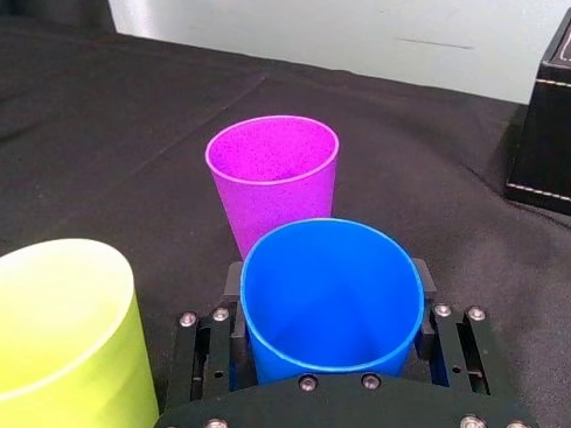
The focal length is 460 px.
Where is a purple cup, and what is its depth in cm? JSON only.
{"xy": [273, 163], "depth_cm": 25.6}
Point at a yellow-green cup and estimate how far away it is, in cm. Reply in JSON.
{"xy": [32, 348], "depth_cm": 17.5}
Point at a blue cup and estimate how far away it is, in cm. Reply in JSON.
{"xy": [333, 289], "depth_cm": 19.1}
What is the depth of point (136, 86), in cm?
49.4
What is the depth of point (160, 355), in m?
0.22
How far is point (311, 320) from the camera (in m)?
0.20
